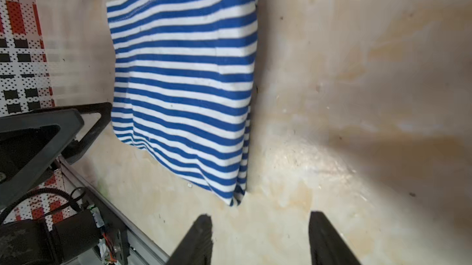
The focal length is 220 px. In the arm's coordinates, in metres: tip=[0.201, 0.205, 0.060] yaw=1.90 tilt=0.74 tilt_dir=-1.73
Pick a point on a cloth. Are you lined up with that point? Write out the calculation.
Cloth: pixel (183, 24)
Going straight down, the gripper lands at: (307, 186)
Offset right in the image ~ -0.080 m
Offset up in the image ~ 0.094 m
Image right, in the arm's axes = (cos(yaw), sin(yaw)) = (cos(1.90), sin(1.90)) = (-0.323, 0.946)
Image up, in the arm's axes = (-sin(yaw), cos(yaw)) = (-0.946, -0.323)
Move = offset right * image right + offset up * image up = -0.080 * (-0.323, 0.946) + 0.094 * (-0.946, -0.323) = (-0.063, -0.106) m
New position = tip + move = (0.201, 0.205) + (-0.063, -0.106) = (0.138, 0.099) m
Length of the move = sqrt((-0.063)**2 + (-0.106)**2) = 0.123 m
Lined up (within 0.02 m)? 0.123 >= 0.02, so no
